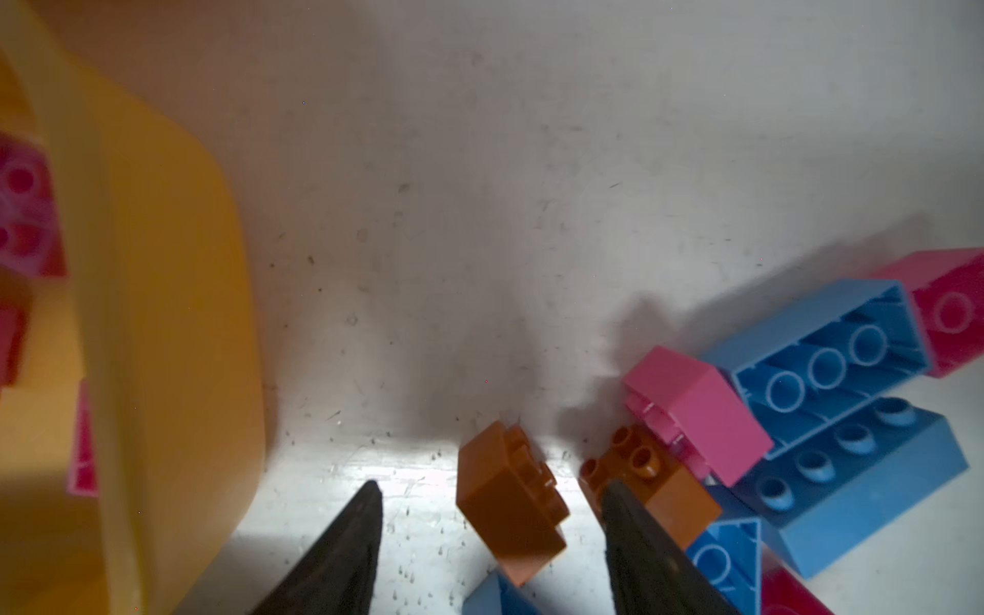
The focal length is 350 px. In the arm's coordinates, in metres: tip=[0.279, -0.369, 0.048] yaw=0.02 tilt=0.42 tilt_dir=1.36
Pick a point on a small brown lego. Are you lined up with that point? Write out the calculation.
Small brown lego: at (510, 503)
Where the gripper would land: (486, 478)
Gap right in the image: about 0.007 m
Gap up in the image: about -0.007 m
Image right, in the arm's axes = (cos(yaw), sin(yaw)) = (cos(0.02), sin(0.02)) = (1.000, 0.020)
Image up, in the arm's axes = (-sin(yaw), cos(yaw)) = (-0.020, 1.000)
Move = gap right * image right + gap up * image up = 0.007 * (1.000, 0.020) + (-0.007) * (-0.020, 1.000) = (0.007, -0.007) m
Target = tip + move = (0.279, -0.369) + (0.007, -0.007) = (0.286, -0.376) m
Distance to move = sqrt(0.007^2 + (-0.007)^2) = 0.010 m
Lined up (within 0.02 m)? 0.010 < 0.02, so yes
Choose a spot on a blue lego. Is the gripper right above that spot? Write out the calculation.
Blue lego: at (818, 360)
Where the gripper would land: (486, 478)
Gap right in the image: about 0.116 m
Gap up in the image: about 0.030 m
Image right, in the arm's axes = (cos(yaw), sin(yaw)) = (cos(0.02), sin(0.02)) = (1.000, 0.020)
Image up, in the arm's axes = (-sin(yaw), cos(yaw)) = (-0.020, 1.000)
Move = gap right * image right + gap up * image up = 0.116 * (1.000, 0.020) + 0.030 * (-0.020, 1.000) = (0.115, 0.032) m
Target = tip + move = (0.279, -0.369) + (0.115, 0.032) = (0.394, -0.337) m
Distance to move = sqrt(0.115^2 + 0.032^2) = 0.119 m
Lined up (within 0.02 m)? 0.119 >= 0.02, so no
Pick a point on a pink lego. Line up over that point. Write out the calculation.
Pink lego: at (681, 398)
Where the gripper would land: (486, 478)
Gap right in the image: about 0.058 m
Gap up in the image: about 0.022 m
Image right, in the arm's axes = (cos(yaw), sin(yaw)) = (cos(0.02), sin(0.02)) = (1.000, 0.020)
Image up, in the arm's axes = (-sin(yaw), cos(yaw)) = (-0.020, 1.000)
Move = gap right * image right + gap up * image up = 0.058 * (1.000, 0.020) + 0.022 * (-0.020, 1.000) = (0.058, 0.023) m
Target = tip + move = (0.279, -0.369) + (0.058, 0.023) = (0.337, -0.346) m
Distance to move = sqrt(0.058^2 + 0.023^2) = 0.062 m
Lined up to begin with (within 0.02 m)? 0.062 >= 0.02, so no
